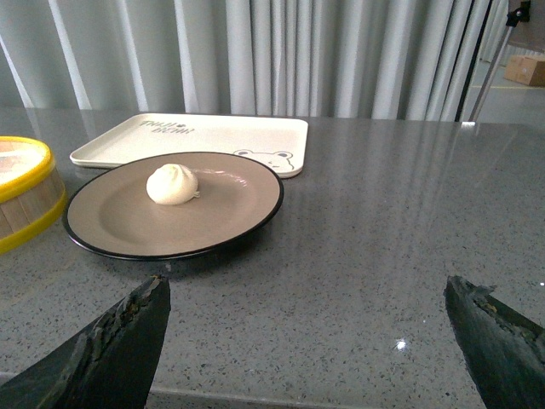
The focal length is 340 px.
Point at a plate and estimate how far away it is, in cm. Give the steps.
Position in the image: (112, 217)
Edge pixels: (64, 214), (282, 197)
Apparent span = √((282 − 64)² + (214 − 197)²) = 219 px
True span ≈ 21.4 cm
Distance = focal length × true span ÷ apparent span = 340 × 21.4 ÷ 219 = 33.2 cm
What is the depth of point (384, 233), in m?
0.385
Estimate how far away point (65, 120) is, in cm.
76.5
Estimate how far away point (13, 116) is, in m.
0.793
